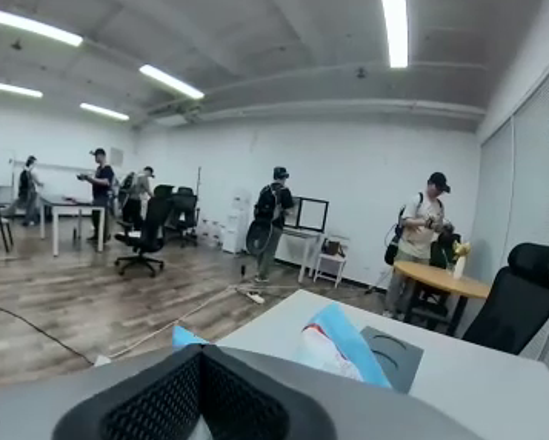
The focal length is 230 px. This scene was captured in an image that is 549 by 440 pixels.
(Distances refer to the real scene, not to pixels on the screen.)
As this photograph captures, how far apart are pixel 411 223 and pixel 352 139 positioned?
6.328 feet

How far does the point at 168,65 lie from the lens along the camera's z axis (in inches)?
142.62

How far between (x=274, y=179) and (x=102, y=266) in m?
2.520

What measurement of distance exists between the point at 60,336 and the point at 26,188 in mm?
4295

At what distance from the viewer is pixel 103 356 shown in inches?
40.31

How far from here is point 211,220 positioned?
482.4 centimetres

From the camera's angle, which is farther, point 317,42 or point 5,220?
point 317,42

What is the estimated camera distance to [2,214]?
5.438 feet

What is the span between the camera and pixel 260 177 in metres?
4.444

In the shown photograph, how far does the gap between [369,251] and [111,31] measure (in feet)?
17.318

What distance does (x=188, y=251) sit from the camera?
3.846 metres

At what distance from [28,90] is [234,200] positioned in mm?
4694

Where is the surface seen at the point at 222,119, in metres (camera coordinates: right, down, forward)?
(-1.066, -2.251, 4.872)

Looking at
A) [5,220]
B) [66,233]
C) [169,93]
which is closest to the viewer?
[5,220]

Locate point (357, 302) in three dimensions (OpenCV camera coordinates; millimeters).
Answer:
(1099, 1032, 2988)

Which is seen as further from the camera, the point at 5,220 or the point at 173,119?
the point at 173,119

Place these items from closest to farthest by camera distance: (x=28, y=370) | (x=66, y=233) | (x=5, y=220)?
(x=28, y=370), (x=5, y=220), (x=66, y=233)

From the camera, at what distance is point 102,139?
4943 mm

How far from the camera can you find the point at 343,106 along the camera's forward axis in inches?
138.57

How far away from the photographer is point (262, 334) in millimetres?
571

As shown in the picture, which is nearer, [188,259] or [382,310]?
[382,310]

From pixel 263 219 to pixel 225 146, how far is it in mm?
2542

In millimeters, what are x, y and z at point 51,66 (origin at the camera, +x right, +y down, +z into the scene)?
(-4065, -3187, 2711)
